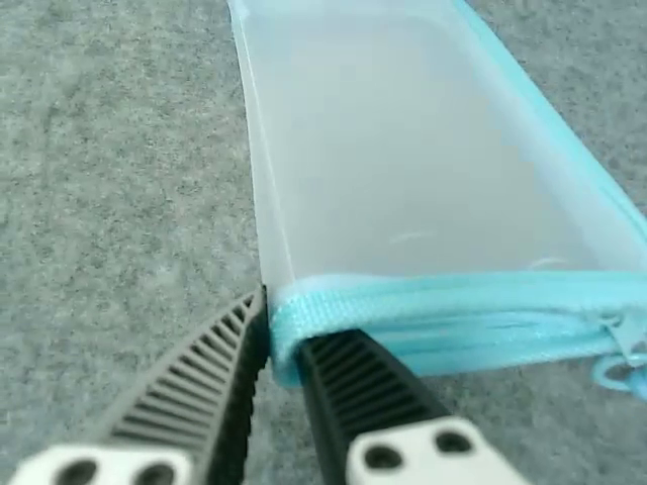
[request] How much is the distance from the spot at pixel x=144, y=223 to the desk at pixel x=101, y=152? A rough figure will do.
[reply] Around 4 centimeters.
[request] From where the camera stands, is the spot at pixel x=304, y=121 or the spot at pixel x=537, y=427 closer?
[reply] the spot at pixel x=537, y=427
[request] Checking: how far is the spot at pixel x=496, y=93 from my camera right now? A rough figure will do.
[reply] Roughly 23 centimeters.
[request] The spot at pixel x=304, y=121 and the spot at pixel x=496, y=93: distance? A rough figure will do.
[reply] I get 10 centimeters.
